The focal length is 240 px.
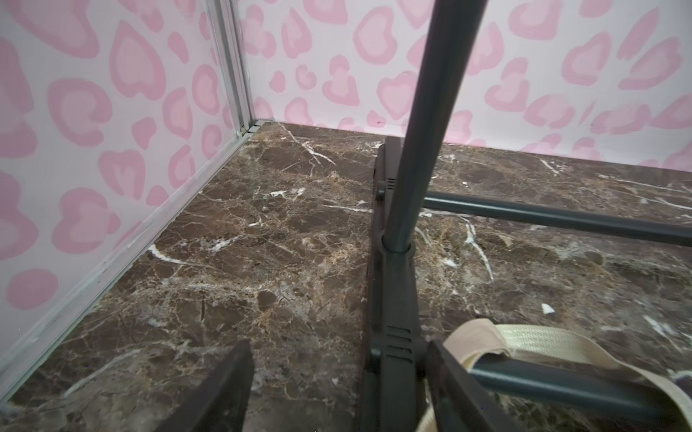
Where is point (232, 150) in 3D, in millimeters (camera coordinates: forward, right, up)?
(376, -164, 94)

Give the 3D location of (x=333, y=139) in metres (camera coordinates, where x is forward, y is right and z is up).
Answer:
(0.409, -0.009, 0.121)

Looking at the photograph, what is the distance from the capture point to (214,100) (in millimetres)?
406

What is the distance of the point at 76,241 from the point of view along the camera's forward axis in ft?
0.785

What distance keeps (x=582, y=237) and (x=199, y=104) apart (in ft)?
1.752

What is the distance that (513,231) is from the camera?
10.52 inches

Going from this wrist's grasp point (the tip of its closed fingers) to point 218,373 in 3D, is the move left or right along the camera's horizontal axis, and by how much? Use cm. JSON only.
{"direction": "left", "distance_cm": 3.7}

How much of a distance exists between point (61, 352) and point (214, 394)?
0.193m

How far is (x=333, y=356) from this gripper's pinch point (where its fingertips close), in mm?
88

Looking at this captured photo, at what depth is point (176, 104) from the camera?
345mm

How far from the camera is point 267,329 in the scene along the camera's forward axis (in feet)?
0.603

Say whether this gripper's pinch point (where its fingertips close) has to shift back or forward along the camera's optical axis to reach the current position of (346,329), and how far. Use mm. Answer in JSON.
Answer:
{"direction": "forward", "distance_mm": 90}

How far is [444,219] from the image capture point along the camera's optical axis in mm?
277

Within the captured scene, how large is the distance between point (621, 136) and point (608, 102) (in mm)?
71

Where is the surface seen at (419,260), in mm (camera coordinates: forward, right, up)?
(234, 79, -41)

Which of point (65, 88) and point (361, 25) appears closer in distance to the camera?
point (65, 88)

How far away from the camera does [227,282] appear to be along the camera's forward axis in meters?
0.211

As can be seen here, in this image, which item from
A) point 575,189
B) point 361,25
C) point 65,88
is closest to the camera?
point 65,88

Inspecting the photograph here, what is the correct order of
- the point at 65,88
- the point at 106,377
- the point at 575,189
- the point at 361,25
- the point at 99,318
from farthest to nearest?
the point at 361,25 → the point at 575,189 → the point at 65,88 → the point at 99,318 → the point at 106,377

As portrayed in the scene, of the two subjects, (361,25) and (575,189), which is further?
(361,25)

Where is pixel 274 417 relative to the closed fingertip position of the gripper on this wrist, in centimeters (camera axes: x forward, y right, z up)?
(5.2, -3.9, -6.4)

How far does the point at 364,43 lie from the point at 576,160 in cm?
38.7

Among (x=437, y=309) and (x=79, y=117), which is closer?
(x=437, y=309)

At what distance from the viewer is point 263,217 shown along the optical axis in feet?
0.880

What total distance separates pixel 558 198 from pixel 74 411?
496 mm

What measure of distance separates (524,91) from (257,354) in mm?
509

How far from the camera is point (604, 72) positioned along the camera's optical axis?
0.365 metres
